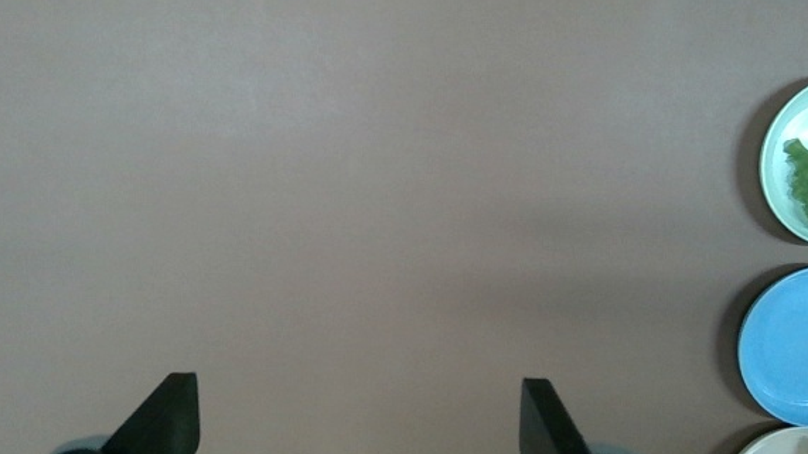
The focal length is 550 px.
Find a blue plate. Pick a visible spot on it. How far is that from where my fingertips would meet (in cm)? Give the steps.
Where the fingertips would meet: at (360, 404), depth ≈ 16.4 cm
Blue plate: at (791, 335), depth ≈ 64.6 cm
Forward = object depth - fingertip depth = 64.6 - 16.4 = 48.2 cm
Right of the fingertips ≈ 48.2 cm
Down from the fingertips ≈ 10.3 cm
Straight-line distance = sqrt(forward^2 + right^2 + down^2) = sqrt(48.2^2 + 48.2^2 + 10.3^2) = 68.9 cm
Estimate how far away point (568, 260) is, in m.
0.648
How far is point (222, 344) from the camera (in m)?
0.665
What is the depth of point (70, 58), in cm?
63.0
